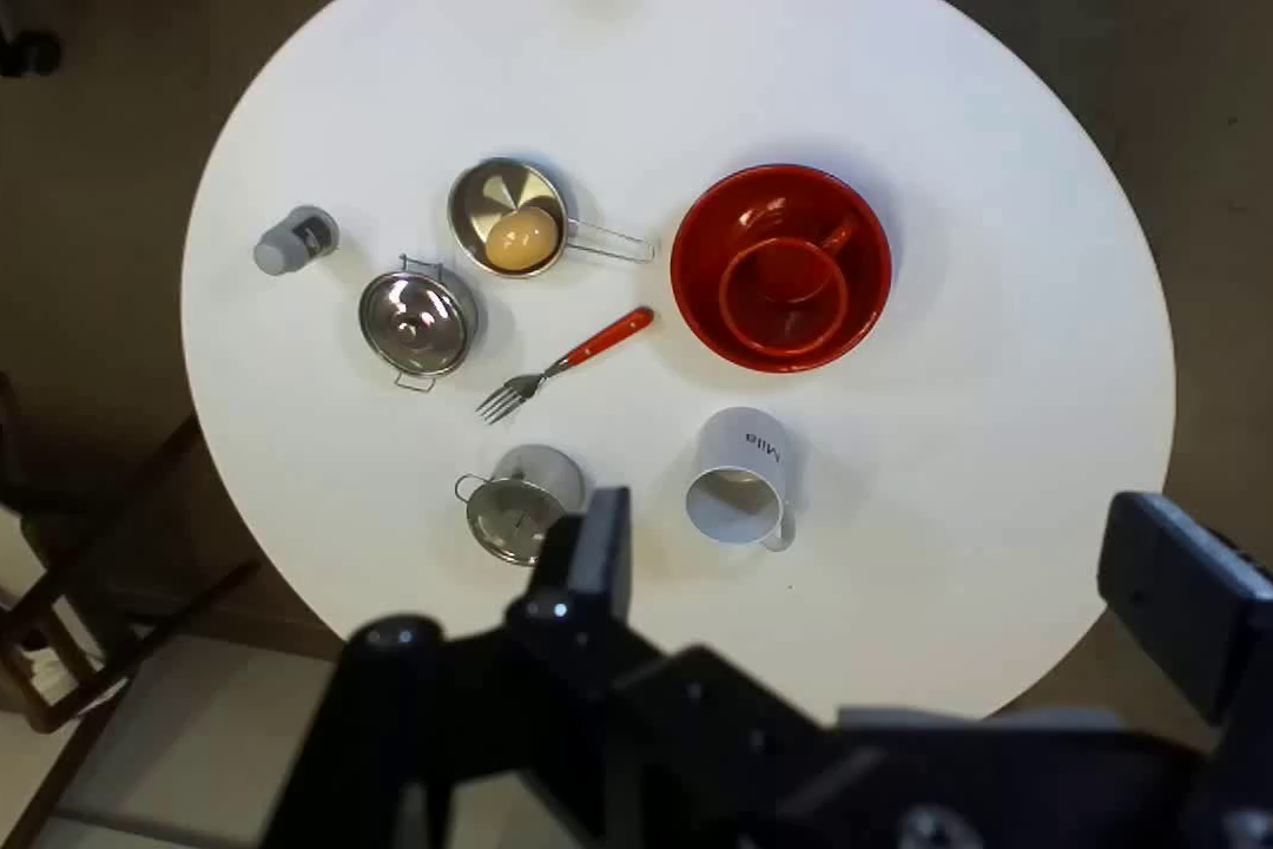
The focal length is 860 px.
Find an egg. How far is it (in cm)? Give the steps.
Location: (525, 234)
Edges: (486, 257), (555, 223)
Size in pixels = √((555 − 486)² + (257 − 223)²) = 77 px
Physical size ≈ 6.5 cm
Depth = focal length × physical size ÷ size in pixels = 860 × 6.5 ÷ 77 = 72.6 cm
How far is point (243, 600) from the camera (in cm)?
211.3
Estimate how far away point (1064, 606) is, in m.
0.824
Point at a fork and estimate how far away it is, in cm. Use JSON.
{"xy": [525, 384], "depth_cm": 79.3}
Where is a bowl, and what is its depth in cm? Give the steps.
Location: (780, 202)
Edges: (671, 268), (891, 268)
Size in pixels = 891 − 671 = 220 px
Physical size ≈ 16.4 cm
Depth = focal length × physical size ÷ size in pixels = 860 × 16.4 ÷ 220 = 64.1 cm
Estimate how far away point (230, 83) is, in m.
1.471
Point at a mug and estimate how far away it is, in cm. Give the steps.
Location: (729, 464)
Edges: (739, 407), (739, 544)
Size in pixels = 544 − 407 = 137 px
Physical size ≈ 12.0 cm
Depth = focal length × physical size ÷ size in pixels = 860 × 12.0 ÷ 137 = 75.3 cm
